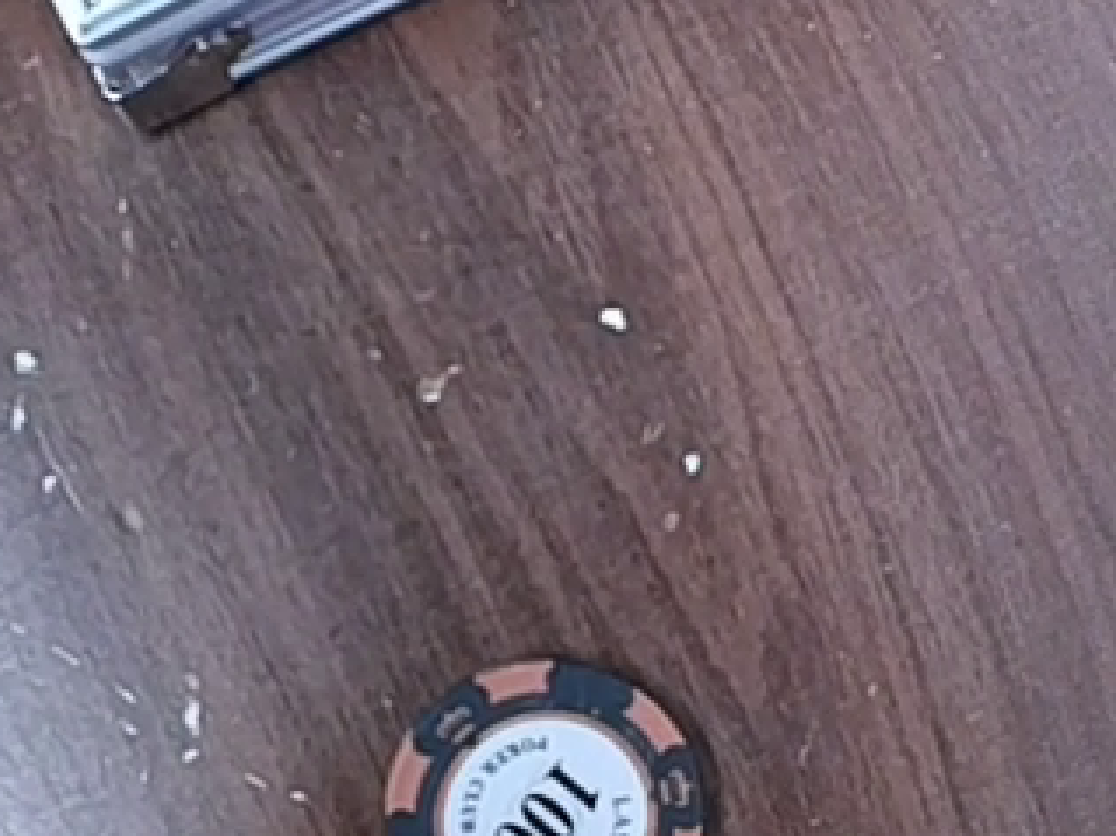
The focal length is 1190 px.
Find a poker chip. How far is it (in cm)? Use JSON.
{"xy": [544, 788], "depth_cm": 14.3}
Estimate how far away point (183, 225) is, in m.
0.154
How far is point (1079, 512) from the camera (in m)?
0.156
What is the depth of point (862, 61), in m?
0.160
